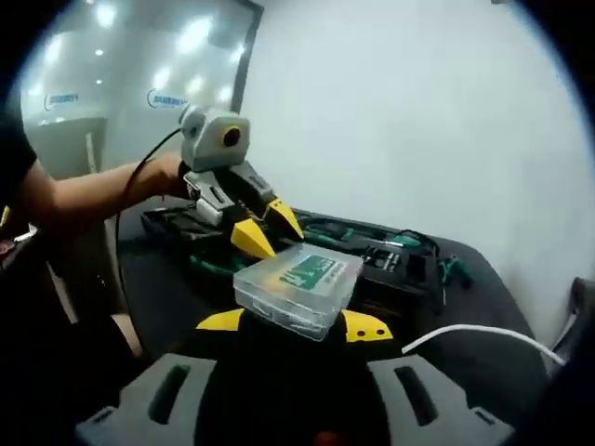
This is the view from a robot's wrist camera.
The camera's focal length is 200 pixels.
The distance between the camera and point (289, 303) comes out to 10.5 centimeters.
Measured from the camera, point (323, 322) is 9.4 centimeters away.
From the camera's viewpoint, the closer of point (211, 190) and point (389, 134) is point (211, 190).
Taking depth into account, point (199, 321) and point (410, 251) are 32.1 centimeters apart.
The z-distance from the camera to point (419, 313) is 13.8 centimeters.
